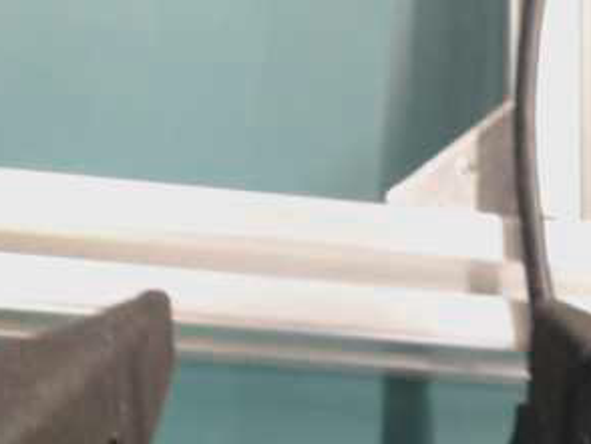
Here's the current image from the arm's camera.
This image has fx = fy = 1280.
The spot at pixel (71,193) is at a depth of 10 in.
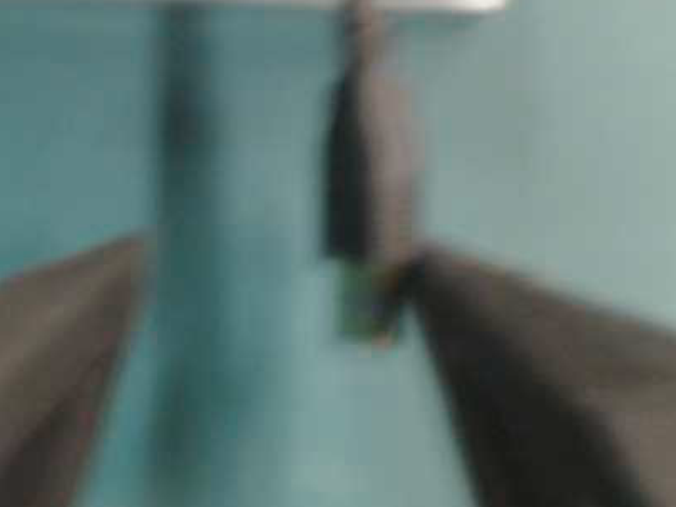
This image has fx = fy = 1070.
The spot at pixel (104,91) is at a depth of 7 in.
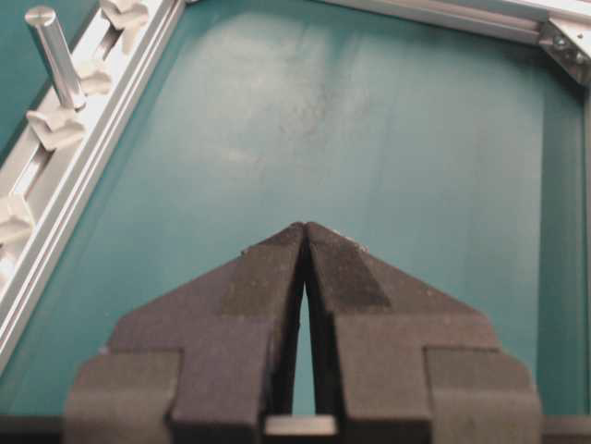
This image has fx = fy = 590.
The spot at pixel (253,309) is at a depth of 4 in.
